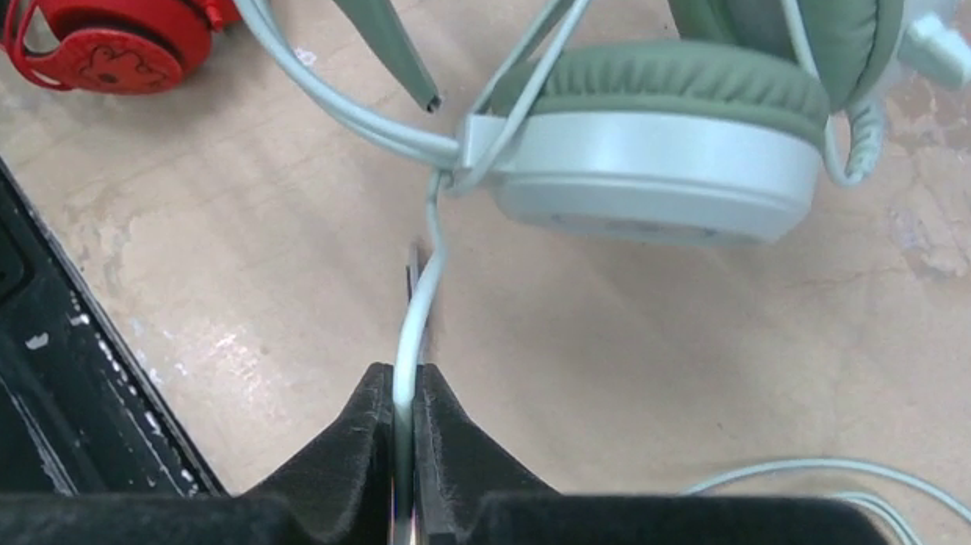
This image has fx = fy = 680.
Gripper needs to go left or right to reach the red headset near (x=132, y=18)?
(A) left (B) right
A
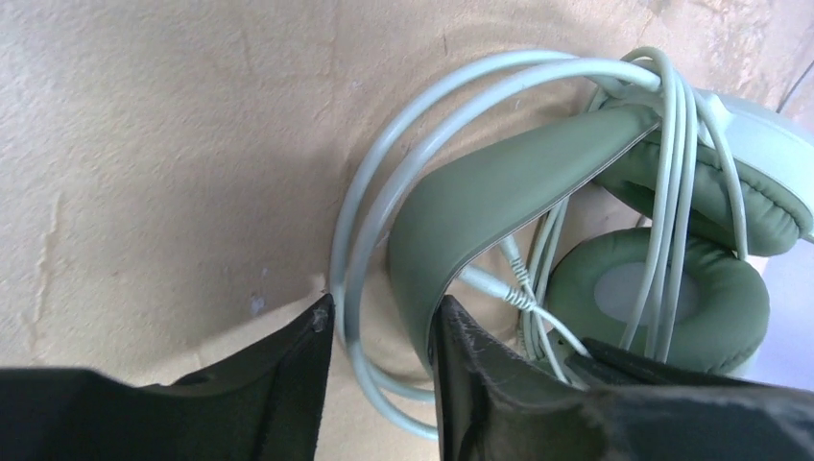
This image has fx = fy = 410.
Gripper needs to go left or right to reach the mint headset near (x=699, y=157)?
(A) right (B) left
A
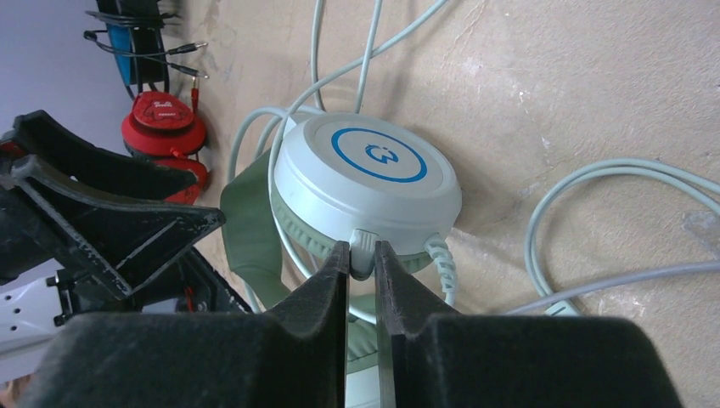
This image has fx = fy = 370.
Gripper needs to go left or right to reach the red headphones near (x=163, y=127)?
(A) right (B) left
B
